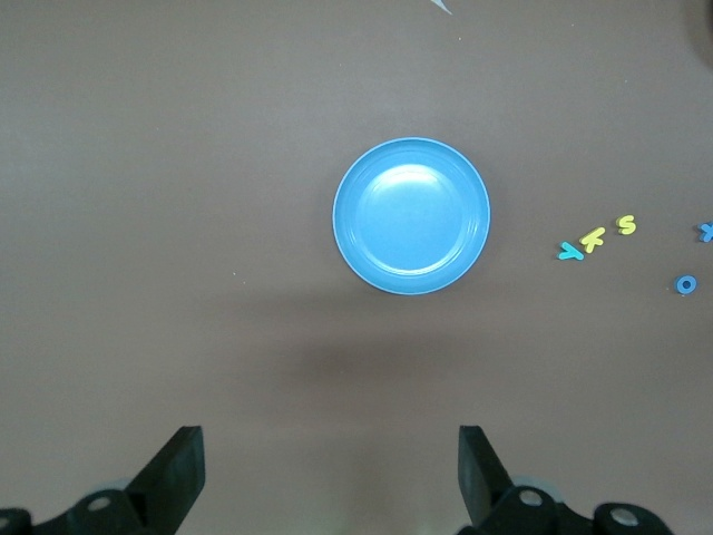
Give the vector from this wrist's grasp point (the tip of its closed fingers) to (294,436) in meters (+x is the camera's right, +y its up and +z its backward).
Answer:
(-0.084, -0.176, -0.460)

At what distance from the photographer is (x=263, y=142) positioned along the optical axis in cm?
55.4

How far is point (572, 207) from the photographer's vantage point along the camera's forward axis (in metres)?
0.560

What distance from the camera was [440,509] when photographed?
64.0 centimetres

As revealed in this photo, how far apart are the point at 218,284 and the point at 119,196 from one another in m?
0.174

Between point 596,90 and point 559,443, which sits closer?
point 596,90

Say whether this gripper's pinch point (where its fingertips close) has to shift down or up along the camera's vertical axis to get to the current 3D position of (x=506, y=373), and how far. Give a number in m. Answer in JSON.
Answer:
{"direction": "down", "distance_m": 0.080}

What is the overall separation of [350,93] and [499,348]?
1.287 ft

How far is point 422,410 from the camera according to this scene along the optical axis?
2.012 ft

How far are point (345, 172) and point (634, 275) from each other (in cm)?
40.9

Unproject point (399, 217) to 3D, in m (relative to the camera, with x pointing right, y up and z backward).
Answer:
(0.051, 0.071, -0.561)

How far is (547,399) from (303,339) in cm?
35.4

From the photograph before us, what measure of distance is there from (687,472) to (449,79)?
64.9cm

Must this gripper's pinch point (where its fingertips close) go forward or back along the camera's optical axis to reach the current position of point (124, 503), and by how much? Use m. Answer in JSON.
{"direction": "back", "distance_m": 0.060}

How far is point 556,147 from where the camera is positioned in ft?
1.798

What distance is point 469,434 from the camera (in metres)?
0.147

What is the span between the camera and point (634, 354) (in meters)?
0.593

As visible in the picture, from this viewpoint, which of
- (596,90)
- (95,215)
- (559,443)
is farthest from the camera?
(559,443)

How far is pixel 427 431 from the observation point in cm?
61.9

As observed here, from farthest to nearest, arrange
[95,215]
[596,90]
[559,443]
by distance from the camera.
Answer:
1. [559,443]
2. [95,215]
3. [596,90]

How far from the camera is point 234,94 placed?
544 mm

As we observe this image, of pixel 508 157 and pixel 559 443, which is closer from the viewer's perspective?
pixel 508 157

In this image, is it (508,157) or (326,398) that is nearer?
(508,157)

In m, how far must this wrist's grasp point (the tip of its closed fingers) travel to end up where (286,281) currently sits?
0.433

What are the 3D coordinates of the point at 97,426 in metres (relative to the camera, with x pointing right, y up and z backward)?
(-0.386, -0.226, -0.629)

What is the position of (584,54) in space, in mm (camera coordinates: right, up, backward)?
(277, 269, -528)

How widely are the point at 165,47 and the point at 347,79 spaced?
231mm
